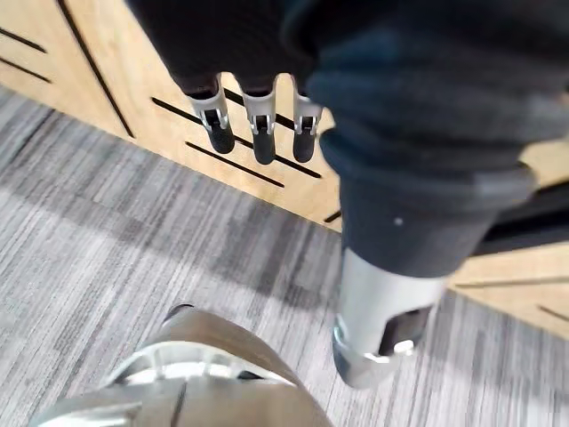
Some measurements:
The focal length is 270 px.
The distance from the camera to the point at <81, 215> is 23.7 in.
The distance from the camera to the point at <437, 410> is 26.6 in.
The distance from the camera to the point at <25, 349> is 20.2 in.
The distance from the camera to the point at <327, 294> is 26.7 in.
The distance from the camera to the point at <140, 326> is 22.3 in.
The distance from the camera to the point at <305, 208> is 25.4 in.
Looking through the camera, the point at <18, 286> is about 21.2 in away.
